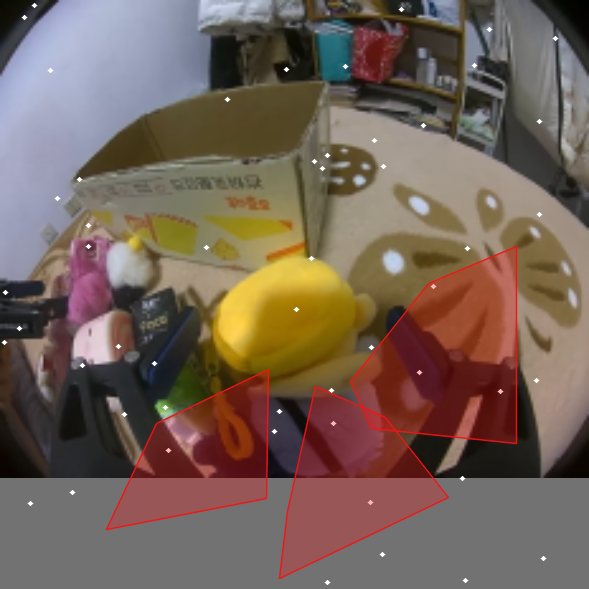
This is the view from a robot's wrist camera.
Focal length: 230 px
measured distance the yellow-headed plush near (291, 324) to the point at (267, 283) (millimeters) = 32
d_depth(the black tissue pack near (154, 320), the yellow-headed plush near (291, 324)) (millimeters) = 50
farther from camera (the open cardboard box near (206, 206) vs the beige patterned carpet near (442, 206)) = beige patterned carpet
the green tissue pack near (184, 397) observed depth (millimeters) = 95
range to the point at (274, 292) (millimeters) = 111
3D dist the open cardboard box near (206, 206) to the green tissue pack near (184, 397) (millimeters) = 112
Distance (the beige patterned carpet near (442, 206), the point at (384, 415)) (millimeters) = 211
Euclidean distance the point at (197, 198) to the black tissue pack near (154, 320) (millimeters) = 102
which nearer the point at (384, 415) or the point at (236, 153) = point at (384, 415)
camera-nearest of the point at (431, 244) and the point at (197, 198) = point at (197, 198)
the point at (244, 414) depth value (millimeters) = 115
